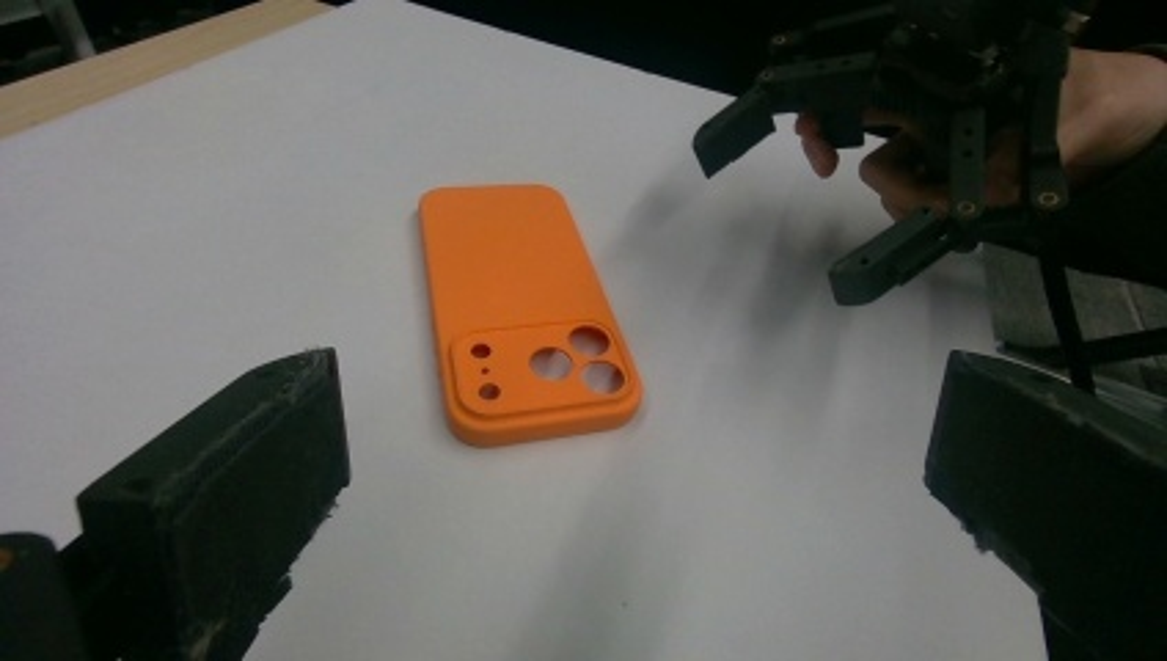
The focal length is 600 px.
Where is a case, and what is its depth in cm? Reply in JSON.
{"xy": [529, 312], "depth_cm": 25.1}
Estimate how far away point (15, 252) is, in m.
0.251
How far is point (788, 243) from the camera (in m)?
0.332
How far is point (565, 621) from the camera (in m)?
0.180
